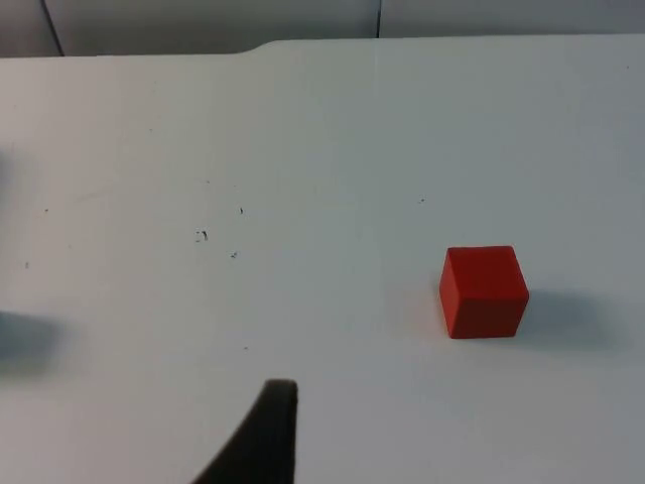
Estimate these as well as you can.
* **closest to lens, pixel (240,459) or pixel (218,213):** pixel (240,459)
* **pixel (325,162) to pixel (162,369) depth separation (m):** 0.15
* **pixel (41,96) or pixel (565,468) farther away:** pixel (41,96)
* **estimated 3D distance, pixel (325,162) to pixel (41,96) (m):** 0.33
